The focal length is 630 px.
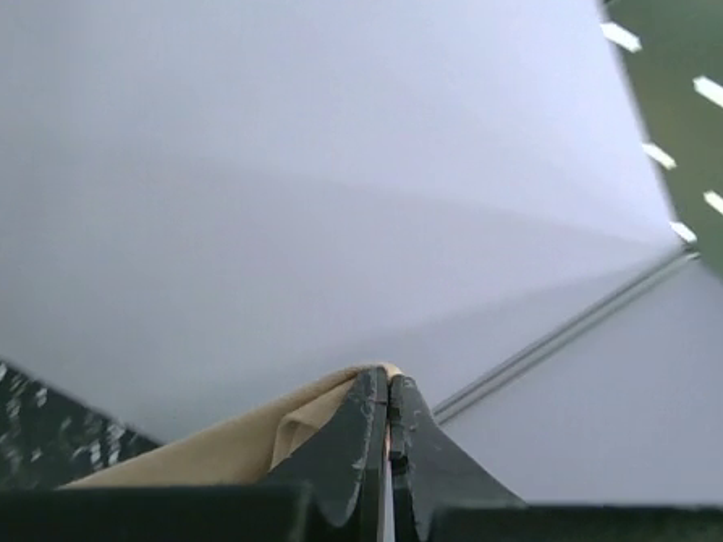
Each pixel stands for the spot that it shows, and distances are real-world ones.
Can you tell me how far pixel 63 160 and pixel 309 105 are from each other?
28.8 cm

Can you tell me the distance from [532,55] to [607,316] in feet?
1.81

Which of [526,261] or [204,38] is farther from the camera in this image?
[526,261]

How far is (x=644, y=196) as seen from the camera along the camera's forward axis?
3.281ft

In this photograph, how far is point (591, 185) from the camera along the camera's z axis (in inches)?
37.59

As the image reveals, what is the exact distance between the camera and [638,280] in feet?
3.72

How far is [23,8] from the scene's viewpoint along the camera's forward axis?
642mm

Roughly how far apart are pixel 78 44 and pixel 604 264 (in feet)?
2.78

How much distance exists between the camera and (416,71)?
0.78 metres

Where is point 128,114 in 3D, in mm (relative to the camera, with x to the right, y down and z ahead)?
(-259, -174, 727)

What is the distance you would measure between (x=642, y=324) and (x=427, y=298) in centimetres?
41.5

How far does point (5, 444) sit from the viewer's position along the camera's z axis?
80.1 centimetres

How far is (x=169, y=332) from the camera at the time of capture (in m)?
0.93

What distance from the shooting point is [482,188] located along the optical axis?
909mm

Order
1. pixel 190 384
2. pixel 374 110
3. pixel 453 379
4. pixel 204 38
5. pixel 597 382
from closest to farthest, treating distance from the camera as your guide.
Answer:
pixel 204 38 → pixel 374 110 → pixel 190 384 → pixel 597 382 → pixel 453 379

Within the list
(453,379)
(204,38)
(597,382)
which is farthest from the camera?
(453,379)

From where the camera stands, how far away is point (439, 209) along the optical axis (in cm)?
91.3

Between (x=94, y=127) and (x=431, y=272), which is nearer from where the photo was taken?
(x=94, y=127)

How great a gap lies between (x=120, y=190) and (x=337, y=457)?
75.5 cm

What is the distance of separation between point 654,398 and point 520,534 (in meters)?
1.11

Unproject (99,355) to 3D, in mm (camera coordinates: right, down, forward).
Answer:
(-379, 123, 929)

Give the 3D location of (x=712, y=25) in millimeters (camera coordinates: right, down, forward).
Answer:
(441, -309, 780)

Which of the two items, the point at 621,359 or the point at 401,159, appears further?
the point at 621,359
